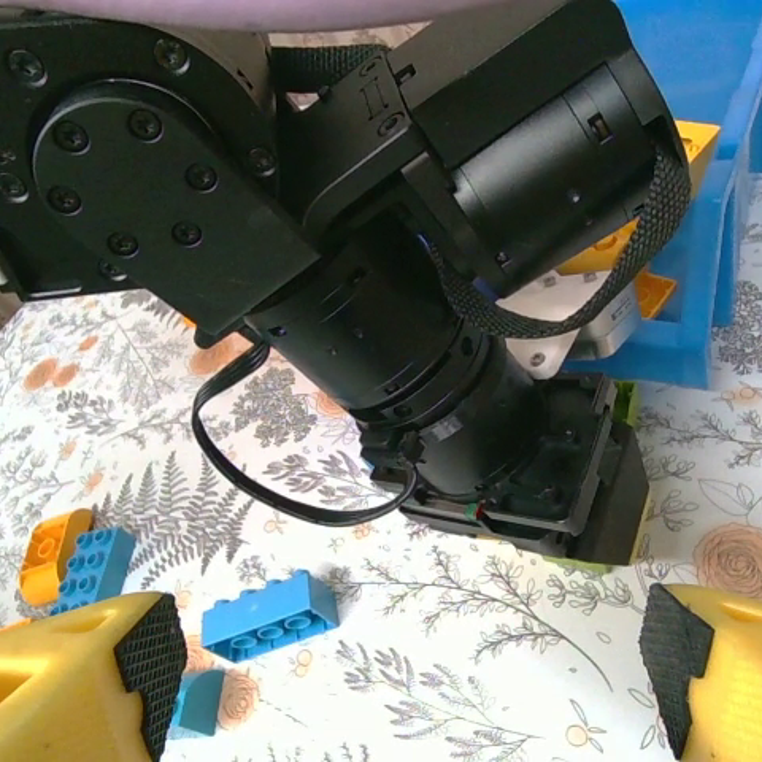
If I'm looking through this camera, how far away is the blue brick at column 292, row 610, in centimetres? 30.5 cm
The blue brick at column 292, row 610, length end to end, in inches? 2.7 in
